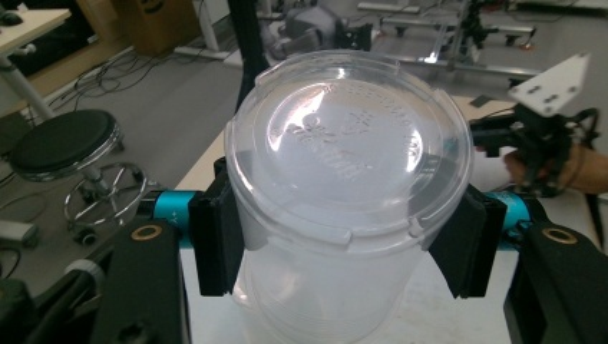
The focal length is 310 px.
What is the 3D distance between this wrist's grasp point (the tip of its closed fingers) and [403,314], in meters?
0.280

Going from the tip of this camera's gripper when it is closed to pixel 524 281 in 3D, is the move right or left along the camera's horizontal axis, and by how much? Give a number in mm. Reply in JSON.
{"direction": "right", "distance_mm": 42}

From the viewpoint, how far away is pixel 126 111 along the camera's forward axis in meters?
1.843

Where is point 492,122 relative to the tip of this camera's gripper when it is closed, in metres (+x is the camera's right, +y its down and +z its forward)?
(0.229, -0.070, 0.278)

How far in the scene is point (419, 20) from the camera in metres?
2.145

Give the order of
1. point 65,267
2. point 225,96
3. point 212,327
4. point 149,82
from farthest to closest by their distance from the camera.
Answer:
point 149,82 > point 225,96 > point 65,267 > point 212,327

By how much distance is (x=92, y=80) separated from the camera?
7.092 feet

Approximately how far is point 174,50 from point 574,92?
8.138 feet

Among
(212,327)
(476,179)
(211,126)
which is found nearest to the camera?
(212,327)

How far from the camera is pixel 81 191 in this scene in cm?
127.6

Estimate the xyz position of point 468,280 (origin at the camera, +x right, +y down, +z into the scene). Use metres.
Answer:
(0.045, 0.030, 0.086)

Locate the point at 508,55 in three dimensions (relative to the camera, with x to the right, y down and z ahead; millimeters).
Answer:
(1191, -682, 1801)

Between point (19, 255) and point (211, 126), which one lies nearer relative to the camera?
point (19, 255)

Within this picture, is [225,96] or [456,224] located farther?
[225,96]

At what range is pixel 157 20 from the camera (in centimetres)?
215.7

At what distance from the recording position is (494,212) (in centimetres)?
7.8

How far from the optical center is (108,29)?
228.9cm

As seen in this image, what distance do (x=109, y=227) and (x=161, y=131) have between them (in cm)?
63.0

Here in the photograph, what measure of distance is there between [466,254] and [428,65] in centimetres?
195.8

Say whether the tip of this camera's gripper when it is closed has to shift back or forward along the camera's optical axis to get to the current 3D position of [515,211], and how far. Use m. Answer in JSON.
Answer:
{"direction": "back", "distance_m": 0.030}

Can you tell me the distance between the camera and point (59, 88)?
212.4 centimetres

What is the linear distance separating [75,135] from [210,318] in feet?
3.084

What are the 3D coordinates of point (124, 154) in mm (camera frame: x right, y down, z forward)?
(-907, -90, 1558)

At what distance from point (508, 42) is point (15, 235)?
8.788 ft

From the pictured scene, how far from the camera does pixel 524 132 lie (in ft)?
1.187

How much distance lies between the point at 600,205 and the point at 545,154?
0.150 m

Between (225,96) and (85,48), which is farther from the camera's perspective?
(85,48)
